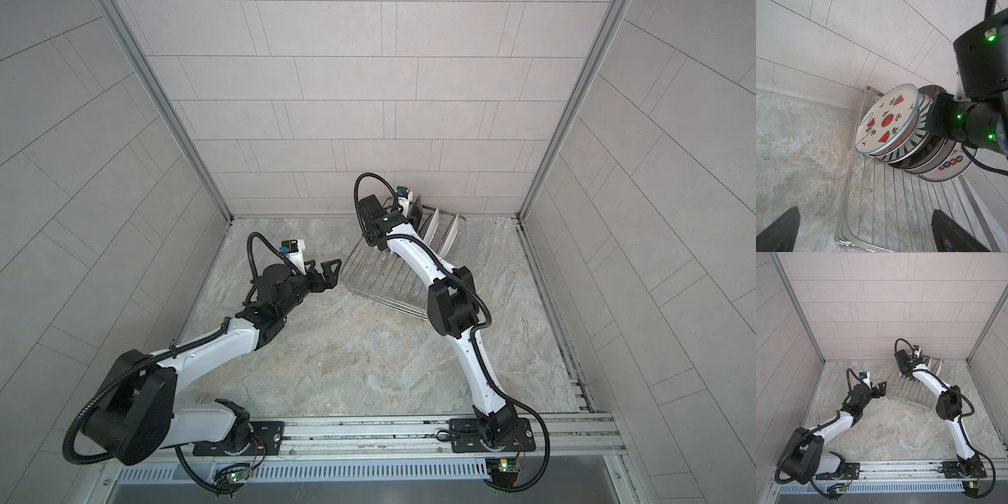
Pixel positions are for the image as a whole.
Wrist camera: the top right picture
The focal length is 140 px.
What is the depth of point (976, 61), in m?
0.132
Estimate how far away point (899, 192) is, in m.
0.386
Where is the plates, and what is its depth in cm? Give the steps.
Pixel: (888, 118)
Endpoints: (857, 150), (917, 90)
Span in pixels = √((917 − 857)² + (150 − 90)²) = 85 px
Actual span ≈ 19.9 cm
Distance = focal length × actual span / span in pixels = 140 × 19.9 / 85 = 32.8 cm
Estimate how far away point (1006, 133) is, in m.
0.134
